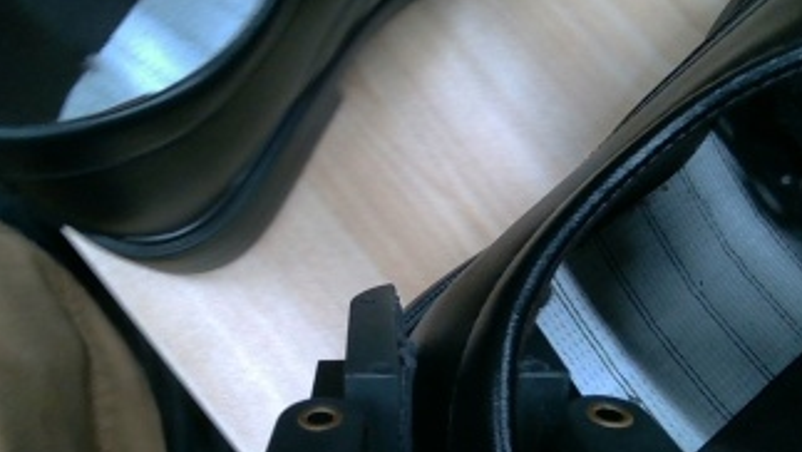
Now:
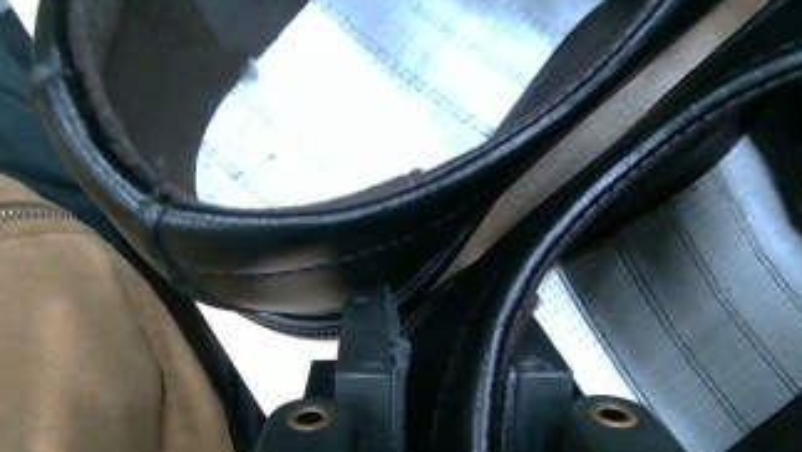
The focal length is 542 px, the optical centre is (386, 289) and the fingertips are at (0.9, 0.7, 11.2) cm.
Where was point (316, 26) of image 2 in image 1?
[140, 22]
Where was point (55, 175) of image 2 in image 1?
out of view
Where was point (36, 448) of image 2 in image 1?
out of view
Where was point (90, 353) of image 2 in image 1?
[12, 323]
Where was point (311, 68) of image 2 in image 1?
[141, 55]
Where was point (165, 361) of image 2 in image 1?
[87, 335]
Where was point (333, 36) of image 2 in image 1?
[155, 32]
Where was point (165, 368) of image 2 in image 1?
[88, 341]
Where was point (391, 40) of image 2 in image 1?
[200, 29]
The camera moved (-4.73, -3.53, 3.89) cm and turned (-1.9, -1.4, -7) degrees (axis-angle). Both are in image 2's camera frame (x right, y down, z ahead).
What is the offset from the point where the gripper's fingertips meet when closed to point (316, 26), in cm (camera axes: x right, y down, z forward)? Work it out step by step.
Same point in image 1: (140, 22)
Lens distortion: small
Corrected for the turn = (140, 22) rotated by (1.9, 1.4, 7) degrees = (187, -25)
Shift in x = 187 - 316 = -129 px
Pixels from centre = 187 - 386 = -199 px
Depth = (focal length · move right - pixels from centre · move ahead) / shift = (542 · (-4.73) - (-199) · 3.89) / (-129) = (-2563.66 - (-774.11)) / (-129) = -1789.55 / (-129) = 13.9 cm
Right of the camera = (x - centre x) · depth / focal length = (316 - 386) · 13.9 / 542 = -1.8 cm
Down from the camera = (y - centre y) · depth / focal length = (26 - 289) · 13.9 / 542 = -6.7 cm
Offset = (right, down, depth) - fingertips = (-1.8, -6.7, 13.9) - (0.9, 0.7, 11.2) = (-2.7, -7.4, 2.7) cm
Between the fingers? no
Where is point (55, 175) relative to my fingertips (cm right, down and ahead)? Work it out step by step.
Same point in image 1: out of view, so can't triangulate
Estimated depth ≈ 24.7 cm
Right of the camera ≈ -15.2 cm
Down from the camera ≈ -5.3 cm
Offset = (right, down, depth) - fingertips = (-15.2, -5.3, 24.7) - (0.9, 0.7, 11.2) = (-16.1, -6.0, 13.5) cm
Between the fingers? no
